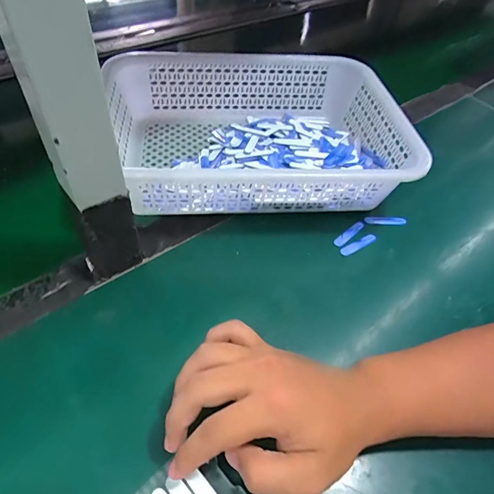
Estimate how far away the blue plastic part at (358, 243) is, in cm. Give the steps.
Edges: (341, 254), (375, 236)
Actual size ≈ 4.4 cm
Size in the image = √((375 − 341)² + (254 − 236)²) = 38 px
Focal length ≈ 370 px
Depth = focal length × actual size ÷ size in the image = 370 × 4.4 ÷ 38 = 42.8 cm
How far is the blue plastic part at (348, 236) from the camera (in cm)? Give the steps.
Edges: (335, 245), (363, 222)
Actual size ≈ 4.2 cm
Size in the image = √((363 − 335)² + (245 − 222)²) = 36 px
Depth = focal length × actual size ÷ size in the image = 370 × 4.2 ÷ 36 = 43.2 cm
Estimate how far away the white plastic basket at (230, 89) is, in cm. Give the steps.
Edges: (114, 140), (423, 140)
Actual size ≈ 38.5 cm
Size in the image = 423 − 114 = 309 px
Depth = focal length × actual size ÷ size in the image = 370 × 38.5 ÷ 309 = 46.1 cm
